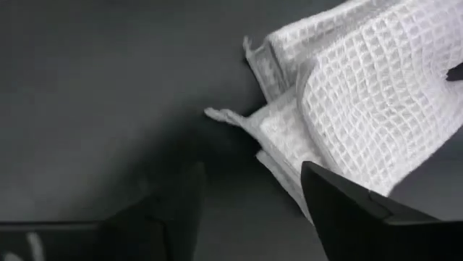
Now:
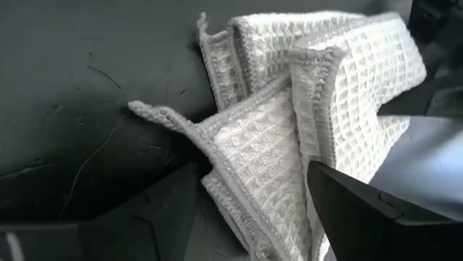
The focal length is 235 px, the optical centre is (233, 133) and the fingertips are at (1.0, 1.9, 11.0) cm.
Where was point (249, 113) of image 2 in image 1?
[284, 106]
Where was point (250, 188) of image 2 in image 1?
[290, 159]
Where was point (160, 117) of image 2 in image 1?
[224, 117]
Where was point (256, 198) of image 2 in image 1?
[295, 166]
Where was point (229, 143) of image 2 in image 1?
[271, 129]
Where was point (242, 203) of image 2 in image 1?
[285, 170]
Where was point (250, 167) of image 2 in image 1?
[288, 145]
